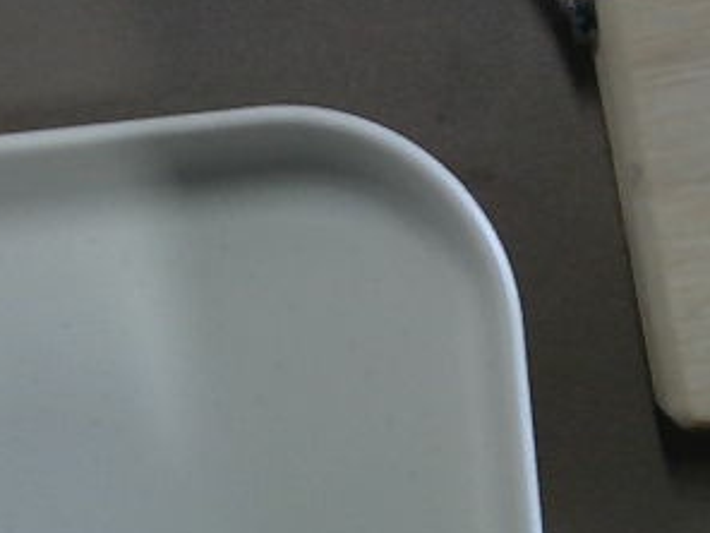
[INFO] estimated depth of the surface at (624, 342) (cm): 16.8
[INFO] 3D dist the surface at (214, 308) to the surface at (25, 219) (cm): 3.3
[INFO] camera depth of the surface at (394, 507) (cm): 17.1
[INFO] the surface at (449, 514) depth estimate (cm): 17.0
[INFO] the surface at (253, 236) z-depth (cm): 17.3
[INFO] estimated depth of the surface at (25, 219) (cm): 17.8
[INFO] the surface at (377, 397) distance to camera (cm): 17.1
